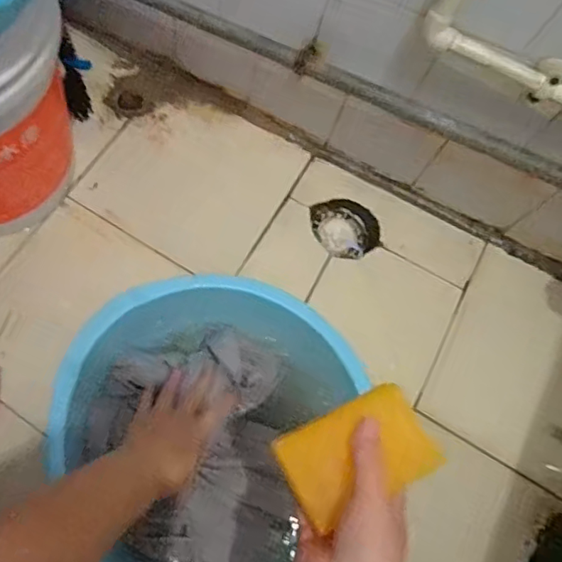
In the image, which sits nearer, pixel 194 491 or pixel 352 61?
pixel 194 491

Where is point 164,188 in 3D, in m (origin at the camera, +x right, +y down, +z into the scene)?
(-0.194, -0.154, 0.830)

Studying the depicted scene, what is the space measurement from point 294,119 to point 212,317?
0.387 metres

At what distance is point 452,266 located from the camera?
0.896 m

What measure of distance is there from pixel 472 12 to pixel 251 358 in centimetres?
46.3

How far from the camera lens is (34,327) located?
72.6 cm

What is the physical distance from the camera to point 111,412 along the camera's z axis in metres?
0.614

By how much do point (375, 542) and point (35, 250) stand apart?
61.4 centimetres

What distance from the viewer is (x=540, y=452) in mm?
809

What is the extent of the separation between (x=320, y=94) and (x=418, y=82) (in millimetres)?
155

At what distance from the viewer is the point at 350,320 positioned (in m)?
0.825

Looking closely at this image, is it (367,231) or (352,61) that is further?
(367,231)

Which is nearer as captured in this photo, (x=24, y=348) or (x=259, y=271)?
(x=24, y=348)

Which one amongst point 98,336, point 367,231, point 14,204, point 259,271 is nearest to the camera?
point 98,336

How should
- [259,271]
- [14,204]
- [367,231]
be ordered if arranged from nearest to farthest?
[14,204] < [259,271] < [367,231]

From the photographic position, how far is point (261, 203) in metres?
0.861

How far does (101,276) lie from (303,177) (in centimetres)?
37.1

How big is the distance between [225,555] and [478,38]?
24.91 inches

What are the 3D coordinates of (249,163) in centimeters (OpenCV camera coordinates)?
(-5.9, -20.2, 87.4)

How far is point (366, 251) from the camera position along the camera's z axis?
887mm

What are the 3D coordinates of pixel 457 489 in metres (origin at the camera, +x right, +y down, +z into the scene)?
(0.209, 0.256, 0.767)

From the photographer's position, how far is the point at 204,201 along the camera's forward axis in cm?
83.9

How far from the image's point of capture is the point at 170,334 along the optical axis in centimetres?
68.1
